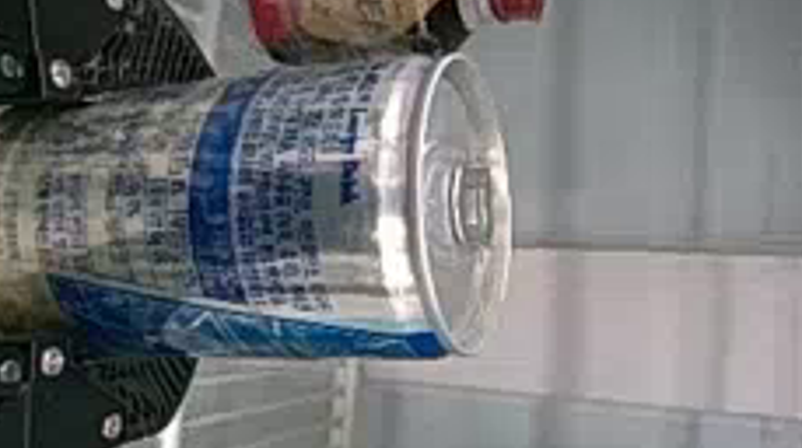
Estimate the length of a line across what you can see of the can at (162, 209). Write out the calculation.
Physical span ≈ 4.7 cm
Opposite edges: (162, 89), (162, 351)
Span in the image = 351 - 89 = 262 px
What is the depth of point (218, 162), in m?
0.123
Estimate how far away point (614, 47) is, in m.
0.454
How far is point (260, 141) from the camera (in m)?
0.122
